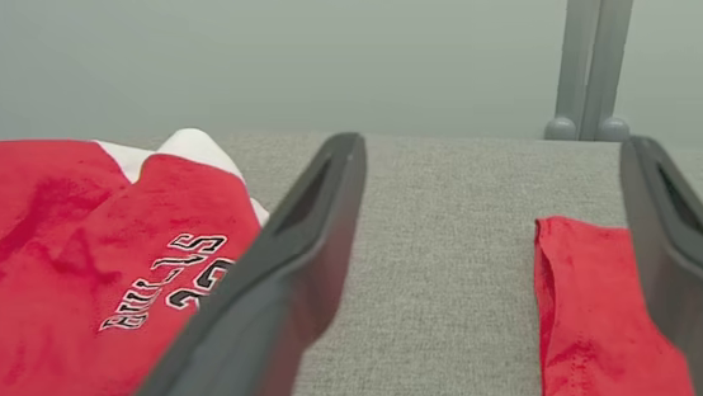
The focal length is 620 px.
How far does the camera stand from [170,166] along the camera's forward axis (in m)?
0.331

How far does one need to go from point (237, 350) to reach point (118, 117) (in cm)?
80.4

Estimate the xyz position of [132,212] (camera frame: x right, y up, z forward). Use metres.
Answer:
(-0.103, -0.006, 0.325)

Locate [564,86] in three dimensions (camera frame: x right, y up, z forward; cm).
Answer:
(26.0, 13.5, 72.3)

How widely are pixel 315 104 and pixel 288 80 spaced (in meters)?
0.044

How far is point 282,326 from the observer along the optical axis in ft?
0.258

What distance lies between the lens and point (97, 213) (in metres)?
0.335

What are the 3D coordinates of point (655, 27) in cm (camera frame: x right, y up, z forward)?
(35.6, 20.0, 66.4)

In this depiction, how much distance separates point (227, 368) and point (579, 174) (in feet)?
1.193

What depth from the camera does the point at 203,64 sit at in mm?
768

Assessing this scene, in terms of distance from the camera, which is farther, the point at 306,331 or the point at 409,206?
the point at 409,206

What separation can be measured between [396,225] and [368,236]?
1.9 cm

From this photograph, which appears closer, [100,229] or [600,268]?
[600,268]

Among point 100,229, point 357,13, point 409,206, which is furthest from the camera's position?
point 357,13

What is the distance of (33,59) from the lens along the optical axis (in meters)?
0.793

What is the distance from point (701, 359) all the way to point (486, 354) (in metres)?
0.206

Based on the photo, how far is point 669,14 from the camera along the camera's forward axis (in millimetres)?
653

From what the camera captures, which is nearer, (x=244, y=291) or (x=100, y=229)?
(x=244, y=291)

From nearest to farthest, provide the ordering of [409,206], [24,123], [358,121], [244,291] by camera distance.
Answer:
[244,291], [409,206], [358,121], [24,123]

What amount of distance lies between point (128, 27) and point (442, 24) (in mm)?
363

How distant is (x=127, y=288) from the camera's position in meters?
0.299

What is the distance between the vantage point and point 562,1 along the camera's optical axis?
0.664 m

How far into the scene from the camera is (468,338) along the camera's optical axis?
0.279 m
